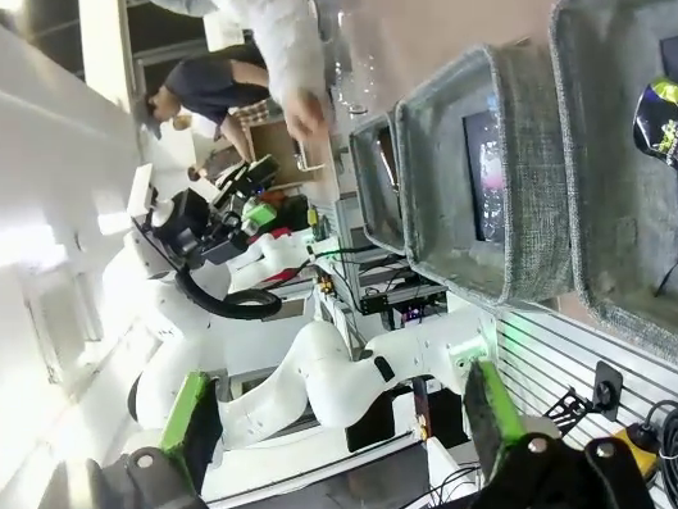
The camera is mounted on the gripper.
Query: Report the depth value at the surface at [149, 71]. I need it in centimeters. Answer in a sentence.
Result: Measured from the camera, the surface at [149, 71] is 503.4 centimeters away.
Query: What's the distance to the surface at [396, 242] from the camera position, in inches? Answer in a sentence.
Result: From the viewpoint of this photo, the surface at [396, 242] is 31.6 inches away.
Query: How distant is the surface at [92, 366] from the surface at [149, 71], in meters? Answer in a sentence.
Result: The direct distance between the surface at [149, 71] and the surface at [92, 366] works out to 3.760 meters.
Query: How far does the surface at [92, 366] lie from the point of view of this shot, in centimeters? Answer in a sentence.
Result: Relative to the camera, the surface at [92, 366] sits at a depth of 285.9 centimeters.
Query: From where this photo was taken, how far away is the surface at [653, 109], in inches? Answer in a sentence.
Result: Looking through the camera, the surface at [653, 109] is about 9.0 inches away.
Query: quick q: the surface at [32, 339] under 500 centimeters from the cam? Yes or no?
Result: yes
